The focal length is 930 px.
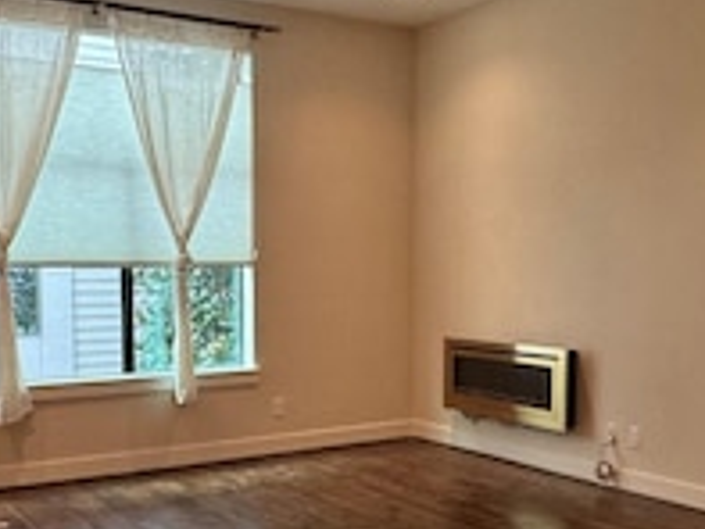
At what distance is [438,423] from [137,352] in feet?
7.31

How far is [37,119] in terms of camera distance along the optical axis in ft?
17.5

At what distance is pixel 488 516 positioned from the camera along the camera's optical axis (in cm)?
466

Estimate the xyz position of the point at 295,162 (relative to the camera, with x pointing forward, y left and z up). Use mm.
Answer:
(6394, 387, 667)

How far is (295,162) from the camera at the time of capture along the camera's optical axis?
639 centimetres

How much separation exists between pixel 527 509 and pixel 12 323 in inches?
118

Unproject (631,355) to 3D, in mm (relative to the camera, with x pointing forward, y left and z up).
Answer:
(5196, -1563, -528)

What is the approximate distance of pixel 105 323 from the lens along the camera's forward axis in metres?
5.75

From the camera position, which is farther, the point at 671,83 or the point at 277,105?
the point at 277,105

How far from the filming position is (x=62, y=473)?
546cm

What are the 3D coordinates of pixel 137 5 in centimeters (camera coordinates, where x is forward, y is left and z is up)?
(574, 129, 153)

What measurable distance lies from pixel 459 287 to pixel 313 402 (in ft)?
4.26

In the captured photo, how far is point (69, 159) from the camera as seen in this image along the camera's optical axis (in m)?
5.54

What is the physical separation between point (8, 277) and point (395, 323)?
2.77 metres

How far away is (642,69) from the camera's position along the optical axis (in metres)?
5.17

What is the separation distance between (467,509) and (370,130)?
297 cm

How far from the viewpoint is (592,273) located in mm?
5444

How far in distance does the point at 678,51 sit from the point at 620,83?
0.40m

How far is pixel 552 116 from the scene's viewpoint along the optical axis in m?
5.74
